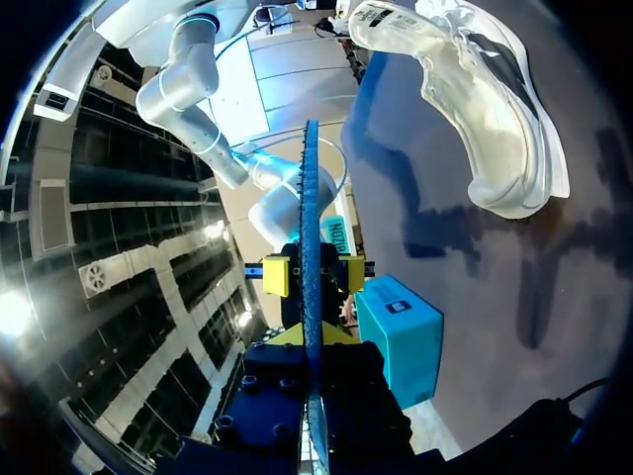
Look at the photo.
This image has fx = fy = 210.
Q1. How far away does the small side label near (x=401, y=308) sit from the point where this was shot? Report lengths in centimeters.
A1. 46.6

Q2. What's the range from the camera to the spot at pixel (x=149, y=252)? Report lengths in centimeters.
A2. 387.5

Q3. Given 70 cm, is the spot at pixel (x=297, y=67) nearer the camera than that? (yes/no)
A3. No.

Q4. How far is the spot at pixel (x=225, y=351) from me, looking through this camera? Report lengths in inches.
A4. 225.3

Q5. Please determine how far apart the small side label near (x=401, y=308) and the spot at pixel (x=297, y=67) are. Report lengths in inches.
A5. 100.5

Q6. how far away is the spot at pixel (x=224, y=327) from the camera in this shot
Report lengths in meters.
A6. 5.982

